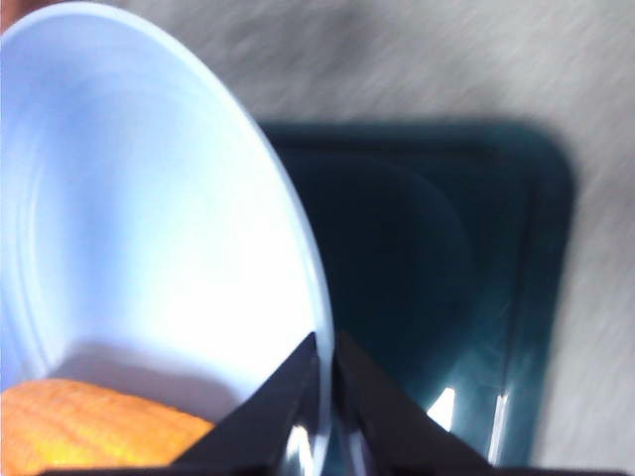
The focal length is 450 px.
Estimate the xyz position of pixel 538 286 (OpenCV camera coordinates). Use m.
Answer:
(0.076, 0.018, 0.160)

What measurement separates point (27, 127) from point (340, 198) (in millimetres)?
134

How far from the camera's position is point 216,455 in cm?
6.8

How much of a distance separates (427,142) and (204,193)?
0.090 metres

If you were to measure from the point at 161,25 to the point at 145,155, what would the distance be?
0.462 feet

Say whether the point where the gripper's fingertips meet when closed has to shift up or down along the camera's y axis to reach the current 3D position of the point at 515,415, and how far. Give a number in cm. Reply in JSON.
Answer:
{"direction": "down", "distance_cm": 3.5}

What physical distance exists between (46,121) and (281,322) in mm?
130

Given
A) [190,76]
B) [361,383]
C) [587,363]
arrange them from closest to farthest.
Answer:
[361,383], [190,76], [587,363]

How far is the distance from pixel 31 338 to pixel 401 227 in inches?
7.09

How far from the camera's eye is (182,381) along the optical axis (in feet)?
0.563

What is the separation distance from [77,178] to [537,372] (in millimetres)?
195

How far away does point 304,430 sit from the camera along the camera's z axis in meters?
0.089

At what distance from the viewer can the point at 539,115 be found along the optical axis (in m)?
0.165

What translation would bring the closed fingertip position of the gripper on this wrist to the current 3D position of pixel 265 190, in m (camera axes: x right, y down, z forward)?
(-0.019, -0.044, 0.013)

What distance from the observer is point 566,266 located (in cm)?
15.8

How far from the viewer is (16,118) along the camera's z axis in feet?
0.601

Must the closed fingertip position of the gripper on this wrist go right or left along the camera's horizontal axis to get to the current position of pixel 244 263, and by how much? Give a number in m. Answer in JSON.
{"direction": "left", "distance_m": 0.028}

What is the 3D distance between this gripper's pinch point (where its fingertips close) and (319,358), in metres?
0.016

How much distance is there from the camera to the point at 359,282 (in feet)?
0.632

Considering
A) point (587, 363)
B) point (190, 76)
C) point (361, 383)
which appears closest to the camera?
point (361, 383)

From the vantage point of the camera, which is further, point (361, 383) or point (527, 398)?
point (527, 398)

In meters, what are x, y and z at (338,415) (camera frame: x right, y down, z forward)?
(0.003, 0.043, 0.107)

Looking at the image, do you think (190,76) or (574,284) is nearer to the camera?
(190,76)

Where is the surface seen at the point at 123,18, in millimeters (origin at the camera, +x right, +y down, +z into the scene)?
(-59, -64, 131)

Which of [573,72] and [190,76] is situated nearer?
[190,76]

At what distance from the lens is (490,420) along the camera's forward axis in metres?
0.167

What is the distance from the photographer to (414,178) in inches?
7.22
